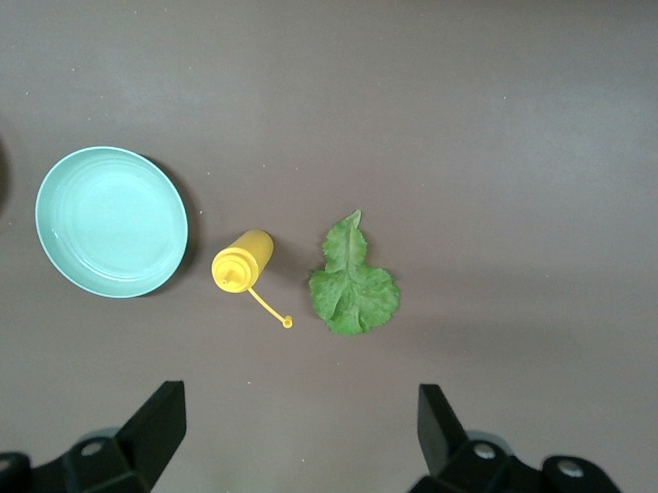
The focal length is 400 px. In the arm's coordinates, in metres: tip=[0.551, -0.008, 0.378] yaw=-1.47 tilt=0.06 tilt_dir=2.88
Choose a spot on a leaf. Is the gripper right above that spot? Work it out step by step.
Leaf: at (355, 295)
Where the gripper would land: (326, 244)
Offset right in the picture: about 0.037 m
Offset up in the picture: about -0.069 m
Picture right, in the arm's axes = (cos(yaw), sin(yaw)) = (cos(-1.47), sin(-1.47)) = (0.101, -0.995)
Picture up, in the arm's axes = (-sin(yaw), cos(yaw)) = (0.995, 0.101)
Move = offset right * picture right + offset up * picture up = 0.037 * (0.101, -0.995) + (-0.069) * (0.995, 0.101) = (-0.065, -0.044) m
New position = tip + move = (0.551, -0.008) + (-0.065, -0.044) = (0.486, -0.052) m
Distance to move = sqrt((-0.065)^2 + (-0.044)^2) = 0.078 m
Lined up (within 0.02 m)? 0.078 >= 0.02, so no
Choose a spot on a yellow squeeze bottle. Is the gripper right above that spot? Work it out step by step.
Yellow squeeze bottle: at (239, 266)
Where the gripper would land: (326, 244)
Offset right in the picture: about -0.083 m
Offset up in the picture: about 0.003 m
Picture right, in the arm's axes = (cos(yaw), sin(yaw)) = (cos(-1.47), sin(-1.47)) = (0.101, -0.995)
Picture up, in the arm's axes = (-sin(yaw), cos(yaw)) = (0.995, 0.101)
Move = offset right * picture right + offset up * picture up = -0.083 * (0.101, -0.995) + 0.003 * (0.995, 0.101) = (-0.005, 0.083) m
New position = tip + move = (0.551, -0.008) + (-0.005, 0.083) = (0.546, 0.075) m
Distance to move = sqrt((-0.005)^2 + 0.083^2) = 0.083 m
Lined up (within 0.02 m)? 0.083 >= 0.02, so no
